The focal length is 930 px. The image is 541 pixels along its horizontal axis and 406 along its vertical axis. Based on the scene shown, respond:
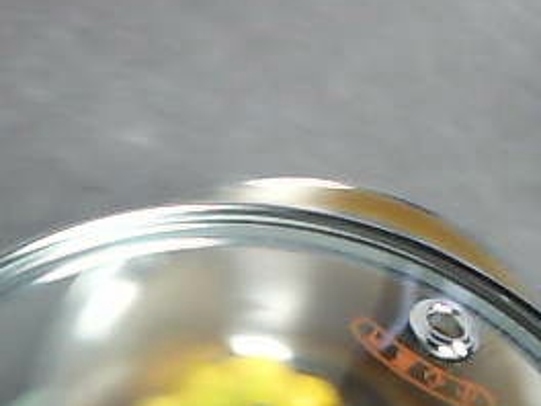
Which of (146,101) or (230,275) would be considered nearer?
(230,275)

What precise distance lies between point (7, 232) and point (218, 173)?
11.0cm

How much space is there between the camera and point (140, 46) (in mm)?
523

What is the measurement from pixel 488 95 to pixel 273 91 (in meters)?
0.12

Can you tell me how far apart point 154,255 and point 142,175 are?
309 millimetres

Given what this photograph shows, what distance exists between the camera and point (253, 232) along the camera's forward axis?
0.564ft

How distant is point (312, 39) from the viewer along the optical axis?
543 millimetres

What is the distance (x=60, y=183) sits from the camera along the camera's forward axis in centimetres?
46.4

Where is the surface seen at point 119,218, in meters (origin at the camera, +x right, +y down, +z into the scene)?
(-0.027, 0.003, 0.168)

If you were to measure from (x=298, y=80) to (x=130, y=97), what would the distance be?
0.09m

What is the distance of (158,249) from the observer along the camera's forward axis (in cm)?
16.8

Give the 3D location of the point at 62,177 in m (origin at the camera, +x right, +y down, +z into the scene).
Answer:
(-0.104, -0.013, 0.466)

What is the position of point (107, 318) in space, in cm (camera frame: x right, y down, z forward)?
(-2.9, 2.1, 16.4)

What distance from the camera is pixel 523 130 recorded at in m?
0.52

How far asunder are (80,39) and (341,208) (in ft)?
1.22

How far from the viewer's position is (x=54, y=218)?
0.45 meters

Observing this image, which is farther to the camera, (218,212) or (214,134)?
(214,134)

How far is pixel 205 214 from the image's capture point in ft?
0.56

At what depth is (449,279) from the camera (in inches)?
6.71

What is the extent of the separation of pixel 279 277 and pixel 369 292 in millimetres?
17
